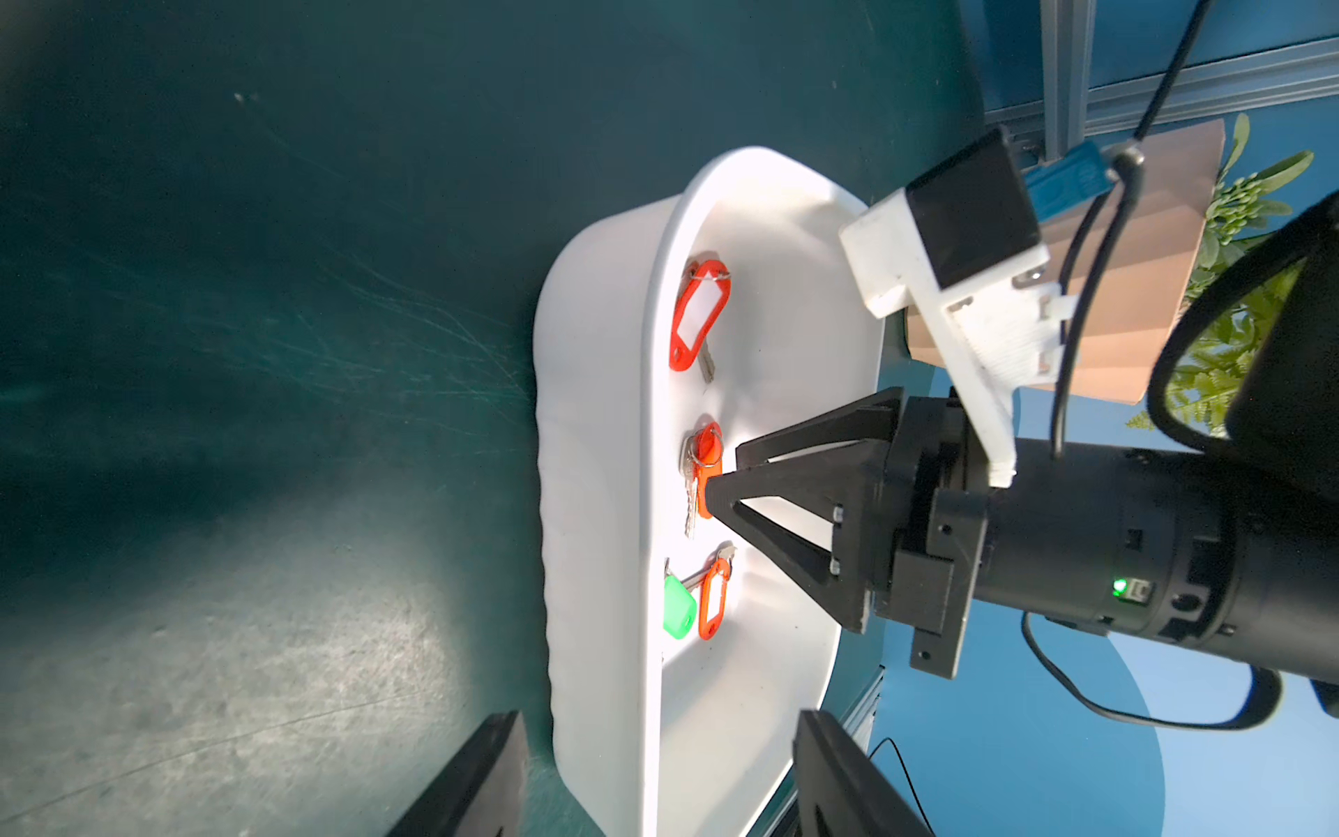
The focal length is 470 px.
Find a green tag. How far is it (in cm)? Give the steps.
Pixel: (681, 605)
Edge pixels: (679, 639), (681, 582)
Size in pixels = √((681 − 679)² + (639 − 582)²) = 57 px
True size ≈ 2.9 cm
Distance from the camera = focal length × true size / size in pixels = 470 × 2.9 / 57 = 23.9 cm
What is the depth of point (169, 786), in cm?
10.5
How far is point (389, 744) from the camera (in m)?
0.143
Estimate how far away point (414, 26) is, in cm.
11.2
